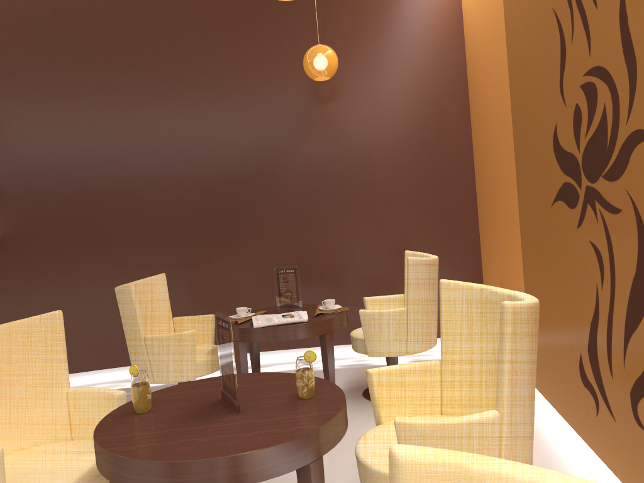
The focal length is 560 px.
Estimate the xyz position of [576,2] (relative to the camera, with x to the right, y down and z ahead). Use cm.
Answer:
(110, -103, 241)

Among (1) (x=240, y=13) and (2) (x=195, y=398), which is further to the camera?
(1) (x=240, y=13)

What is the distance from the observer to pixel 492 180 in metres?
4.46

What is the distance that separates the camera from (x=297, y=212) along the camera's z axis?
5.32m

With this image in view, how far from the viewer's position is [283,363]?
5266 mm

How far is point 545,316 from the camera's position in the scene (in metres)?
3.28

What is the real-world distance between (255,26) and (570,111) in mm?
3503

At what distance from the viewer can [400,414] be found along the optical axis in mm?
2330

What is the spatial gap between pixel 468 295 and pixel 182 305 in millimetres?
3602

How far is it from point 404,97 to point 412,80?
0.18m

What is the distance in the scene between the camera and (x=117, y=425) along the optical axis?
1.90 metres

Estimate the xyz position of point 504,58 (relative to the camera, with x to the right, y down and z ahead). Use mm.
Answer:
(1222, -1230, 3743)

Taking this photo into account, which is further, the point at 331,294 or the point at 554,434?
the point at 331,294

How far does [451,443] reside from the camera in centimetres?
169

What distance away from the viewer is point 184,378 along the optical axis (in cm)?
360

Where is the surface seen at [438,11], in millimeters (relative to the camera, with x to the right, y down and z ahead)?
(1077, -2129, 5150)

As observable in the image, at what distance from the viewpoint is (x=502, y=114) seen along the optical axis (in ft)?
12.8

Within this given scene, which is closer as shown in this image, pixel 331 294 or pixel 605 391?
pixel 605 391

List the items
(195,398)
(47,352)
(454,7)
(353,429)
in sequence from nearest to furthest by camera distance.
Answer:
(195,398)
(47,352)
(353,429)
(454,7)

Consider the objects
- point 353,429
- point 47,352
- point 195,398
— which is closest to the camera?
point 195,398

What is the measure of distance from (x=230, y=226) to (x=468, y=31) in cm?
279

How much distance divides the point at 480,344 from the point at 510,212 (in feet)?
6.27

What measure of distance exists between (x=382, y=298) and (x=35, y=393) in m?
2.64
